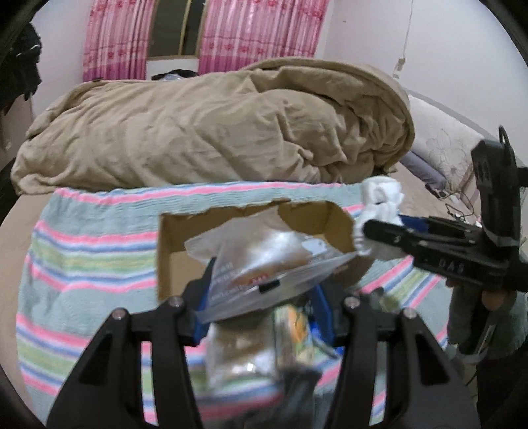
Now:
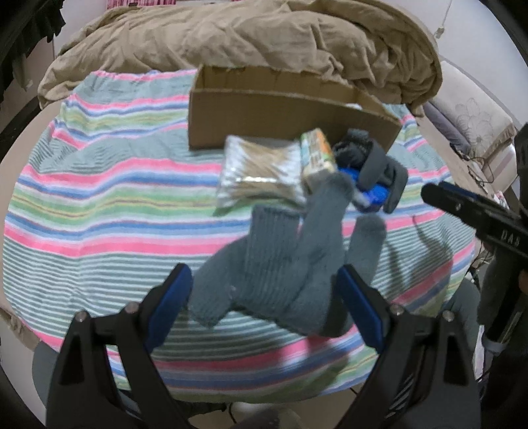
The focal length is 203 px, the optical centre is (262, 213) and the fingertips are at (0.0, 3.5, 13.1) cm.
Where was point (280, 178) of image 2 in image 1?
[257, 367]
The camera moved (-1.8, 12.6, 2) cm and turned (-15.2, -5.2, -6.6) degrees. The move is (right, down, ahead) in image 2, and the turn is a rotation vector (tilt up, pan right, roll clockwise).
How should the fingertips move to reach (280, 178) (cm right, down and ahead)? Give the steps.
In image 1: (257, 367)
Lens distortion: too large to triangulate
Depth ≈ 15.8 cm
Right of the camera = (x − centre x) × depth ÷ focal length = (280 − 262) × 15.8 ÷ 203 = 1.4 cm
Down from the camera = (y − centre y) × depth ÷ focal length = (178 − 213) × 15.8 ÷ 203 = -2.7 cm
From the fingertips = (right, down, depth) − fingertips = (1.4, -2.7, 15.8) − (0.0, 3.5, 13.1) = (1.4, -6.2, 2.7) cm
Between the fingers? no
